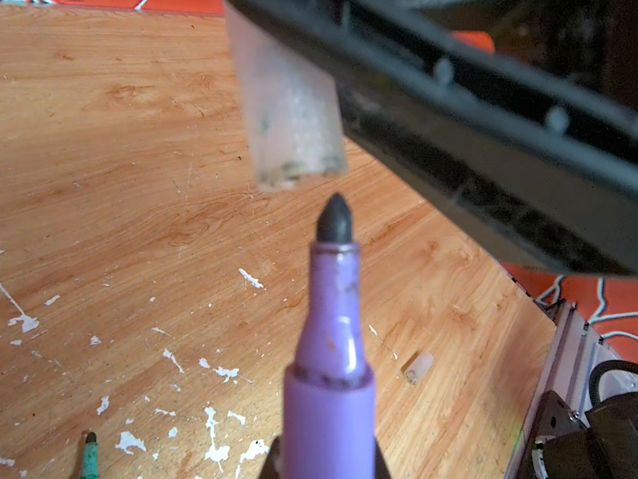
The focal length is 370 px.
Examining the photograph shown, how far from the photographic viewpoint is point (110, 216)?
0.335m

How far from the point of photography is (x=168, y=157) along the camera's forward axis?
1.336 feet

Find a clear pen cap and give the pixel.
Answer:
(290, 118)

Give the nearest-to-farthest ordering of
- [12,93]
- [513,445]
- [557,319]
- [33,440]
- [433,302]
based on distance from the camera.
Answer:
1. [33,440]
2. [12,93]
3. [513,445]
4. [433,302]
5. [557,319]

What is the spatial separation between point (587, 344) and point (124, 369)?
637mm

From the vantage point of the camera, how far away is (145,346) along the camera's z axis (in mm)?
287

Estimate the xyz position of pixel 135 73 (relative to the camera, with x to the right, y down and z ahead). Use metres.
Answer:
(-0.226, -0.191, 0.460)

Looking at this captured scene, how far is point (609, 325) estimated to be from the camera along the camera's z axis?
23.73 inches

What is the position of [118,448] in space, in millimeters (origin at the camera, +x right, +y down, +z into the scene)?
(-132, 128, 244)

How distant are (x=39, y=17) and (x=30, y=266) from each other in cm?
32.6

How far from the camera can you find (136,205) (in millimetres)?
355

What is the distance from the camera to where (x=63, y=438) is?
23.4 cm

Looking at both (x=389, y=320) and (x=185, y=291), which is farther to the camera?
(x=389, y=320)

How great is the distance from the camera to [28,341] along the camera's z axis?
0.255m

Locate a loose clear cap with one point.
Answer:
(418, 367)

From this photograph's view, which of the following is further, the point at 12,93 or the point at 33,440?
the point at 12,93

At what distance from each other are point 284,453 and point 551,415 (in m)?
0.490

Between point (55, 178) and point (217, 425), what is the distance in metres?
0.248

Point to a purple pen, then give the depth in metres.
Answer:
(329, 383), 0.055 metres

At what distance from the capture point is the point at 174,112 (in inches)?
17.79
